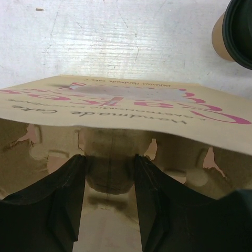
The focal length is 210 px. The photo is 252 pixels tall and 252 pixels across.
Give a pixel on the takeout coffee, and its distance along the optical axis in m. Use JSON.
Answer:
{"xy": [251, 28], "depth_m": 0.183}

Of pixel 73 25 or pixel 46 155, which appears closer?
pixel 46 155

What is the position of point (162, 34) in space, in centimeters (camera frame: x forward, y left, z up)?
(29.0, -5.1, 12.7)

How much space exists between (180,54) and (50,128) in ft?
0.686

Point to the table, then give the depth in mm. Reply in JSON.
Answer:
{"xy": [101, 36], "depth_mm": 296}

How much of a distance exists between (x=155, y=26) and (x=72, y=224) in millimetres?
277

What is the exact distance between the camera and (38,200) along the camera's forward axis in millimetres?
65

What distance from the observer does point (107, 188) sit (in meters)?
0.145

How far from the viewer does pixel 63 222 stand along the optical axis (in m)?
0.075

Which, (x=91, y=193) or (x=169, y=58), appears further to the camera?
(x=169, y=58)

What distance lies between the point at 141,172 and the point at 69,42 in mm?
259

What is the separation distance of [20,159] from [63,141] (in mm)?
41

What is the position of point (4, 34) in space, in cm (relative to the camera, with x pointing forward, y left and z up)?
(30.4, 18.8, 14.2)

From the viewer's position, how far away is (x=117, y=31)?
0.293m

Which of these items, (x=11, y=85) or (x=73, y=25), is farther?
(x=11, y=85)

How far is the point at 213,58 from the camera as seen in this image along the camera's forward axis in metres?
0.293

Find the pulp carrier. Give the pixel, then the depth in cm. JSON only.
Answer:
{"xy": [1, 152], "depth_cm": 16.1}

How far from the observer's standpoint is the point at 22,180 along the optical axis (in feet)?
0.554

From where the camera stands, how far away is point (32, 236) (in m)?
0.052

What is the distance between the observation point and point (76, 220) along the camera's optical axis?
3.97 inches
